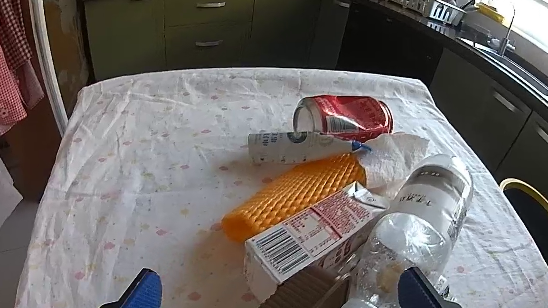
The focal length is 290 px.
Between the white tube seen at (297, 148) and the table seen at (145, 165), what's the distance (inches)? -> 6.4 in
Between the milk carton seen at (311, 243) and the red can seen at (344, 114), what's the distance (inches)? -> 7.0 in
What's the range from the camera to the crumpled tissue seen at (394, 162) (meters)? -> 0.278 m
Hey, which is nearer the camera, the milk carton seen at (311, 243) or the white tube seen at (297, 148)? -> The milk carton
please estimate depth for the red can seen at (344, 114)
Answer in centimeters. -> 30.9 cm
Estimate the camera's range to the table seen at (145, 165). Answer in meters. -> 0.294 m
